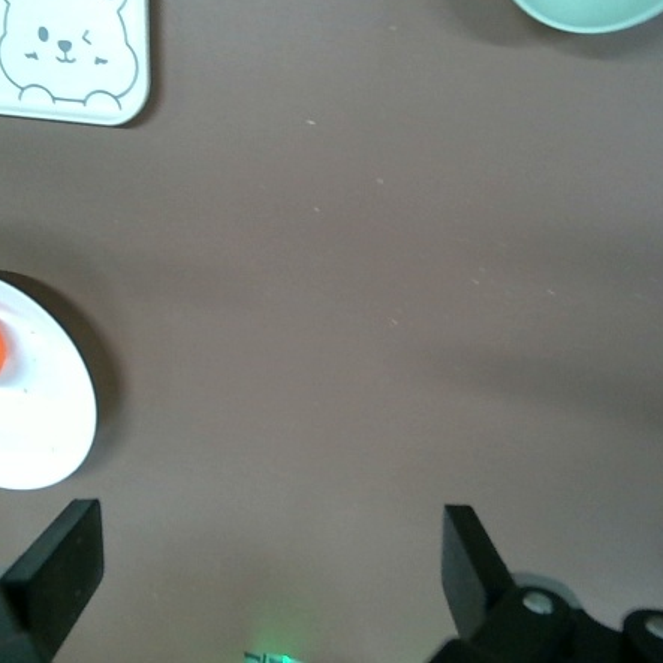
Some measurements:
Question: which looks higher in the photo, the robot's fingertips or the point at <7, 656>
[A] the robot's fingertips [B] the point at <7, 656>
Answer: A

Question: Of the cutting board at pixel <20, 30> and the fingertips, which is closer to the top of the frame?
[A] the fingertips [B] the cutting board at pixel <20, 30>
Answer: B

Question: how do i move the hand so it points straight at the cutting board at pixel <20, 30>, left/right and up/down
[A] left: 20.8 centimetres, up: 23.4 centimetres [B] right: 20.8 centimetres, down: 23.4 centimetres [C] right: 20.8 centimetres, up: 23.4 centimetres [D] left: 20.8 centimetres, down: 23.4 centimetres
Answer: A

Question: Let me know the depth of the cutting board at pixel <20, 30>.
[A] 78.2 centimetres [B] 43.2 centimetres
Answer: B

